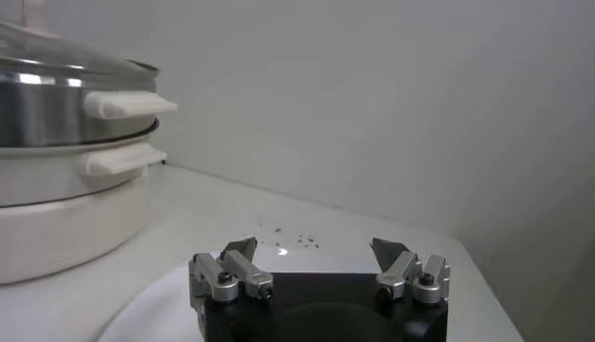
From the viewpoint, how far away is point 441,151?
1.853ft

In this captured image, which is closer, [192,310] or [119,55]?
[192,310]

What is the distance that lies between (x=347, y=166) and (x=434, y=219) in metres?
0.204

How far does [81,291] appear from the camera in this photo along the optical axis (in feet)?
1.033

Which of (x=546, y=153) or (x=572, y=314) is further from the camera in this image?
(x=572, y=314)

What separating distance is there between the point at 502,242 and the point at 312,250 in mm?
397

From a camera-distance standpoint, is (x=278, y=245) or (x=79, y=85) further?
(x=278, y=245)

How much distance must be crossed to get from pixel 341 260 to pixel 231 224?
0.186 meters

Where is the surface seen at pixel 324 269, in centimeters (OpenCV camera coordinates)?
(3.2, 13.1, 40.9)

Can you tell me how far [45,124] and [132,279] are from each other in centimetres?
18.5

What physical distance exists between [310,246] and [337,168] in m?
0.193

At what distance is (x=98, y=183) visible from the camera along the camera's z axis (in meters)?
0.326

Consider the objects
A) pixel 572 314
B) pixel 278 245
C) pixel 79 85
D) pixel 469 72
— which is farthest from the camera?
pixel 572 314

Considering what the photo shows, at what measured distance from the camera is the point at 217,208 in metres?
0.538

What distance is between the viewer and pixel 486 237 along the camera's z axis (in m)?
0.594

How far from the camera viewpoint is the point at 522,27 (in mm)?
486

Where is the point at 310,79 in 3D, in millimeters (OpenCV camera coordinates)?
(19, -175, 574)

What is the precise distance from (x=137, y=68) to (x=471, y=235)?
0.634 meters

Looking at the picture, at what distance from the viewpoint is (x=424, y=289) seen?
154mm

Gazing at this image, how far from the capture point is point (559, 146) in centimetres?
52.5

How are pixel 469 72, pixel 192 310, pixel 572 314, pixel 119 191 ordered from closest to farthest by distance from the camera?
pixel 192 310 < pixel 119 191 < pixel 469 72 < pixel 572 314

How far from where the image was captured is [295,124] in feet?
1.984

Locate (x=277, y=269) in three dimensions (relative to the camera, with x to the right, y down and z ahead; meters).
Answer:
(-0.030, 0.123, 0.383)
